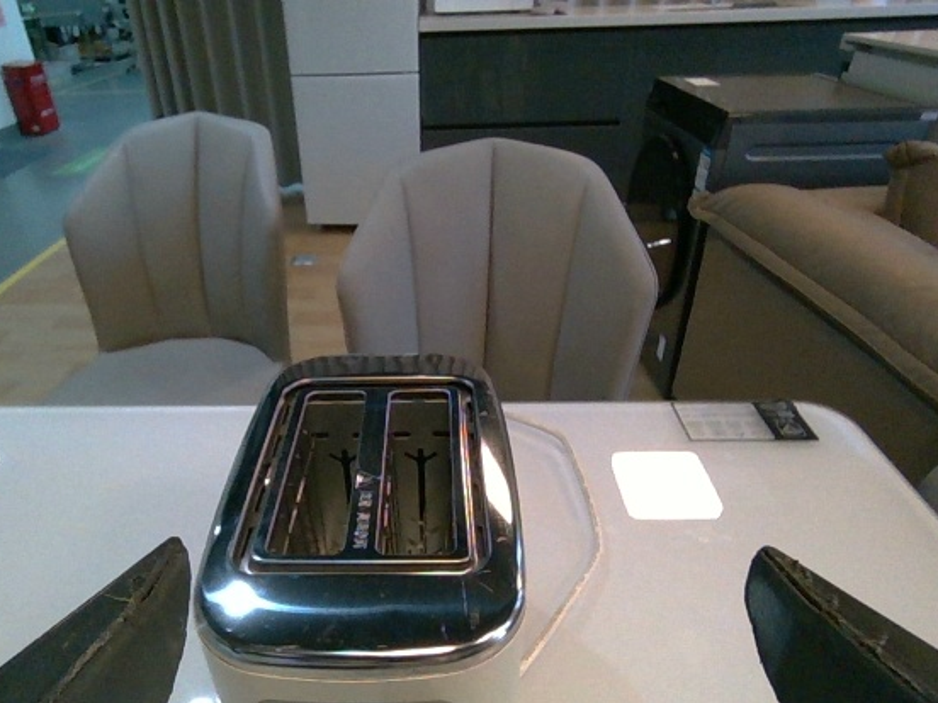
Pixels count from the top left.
end effector line-up move for the white-and-chrome two-slot toaster at (361,603):
left 30 millimeters, then down 141 millimeters
the white-and-chrome two-slot toaster at (361,603) forward offset from the gripper tips along the gripper's pointing direction:
131 millimeters
